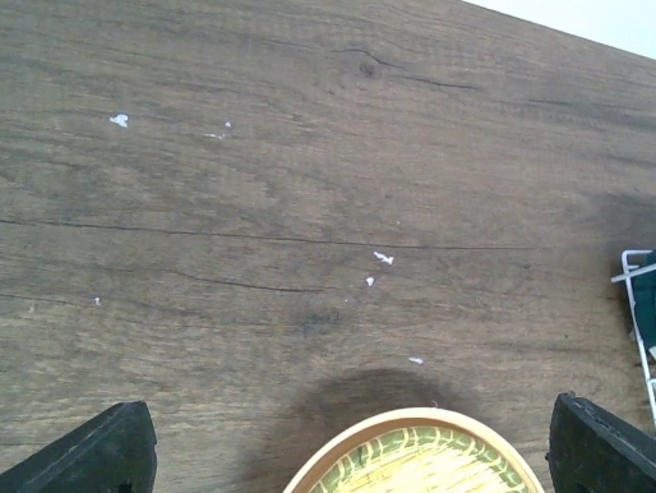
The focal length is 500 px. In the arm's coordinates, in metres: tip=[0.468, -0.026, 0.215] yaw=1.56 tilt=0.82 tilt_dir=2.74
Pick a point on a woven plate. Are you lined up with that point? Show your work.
Woven plate: at (417, 477)
Going straight down, the gripper lands at: (212, 416)
Error right in the picture ≈ 0.115 m
Error up in the picture ≈ -0.035 m
Picture right, in the arm's axes = (cos(yaw), sin(yaw)) = (cos(1.56), sin(1.56)) = (0.011, 1.000)
Picture up, in the arm's axes = (-sin(yaw), cos(yaw)) = (-1.000, 0.011)
Move = error right · picture right + error up · picture up = 0.115 · (0.011, 1.000) + (-0.035) · (-1.000, 0.011) = (0.036, 0.115) m
Goal = tip + move = (0.468, -0.026) + (0.036, 0.115) = (0.504, 0.089) m
Distance to move = √(0.036² + 0.115²) = 0.121 m
Lined up (within 0.02 m)? 0.121 ≥ 0.02, so no
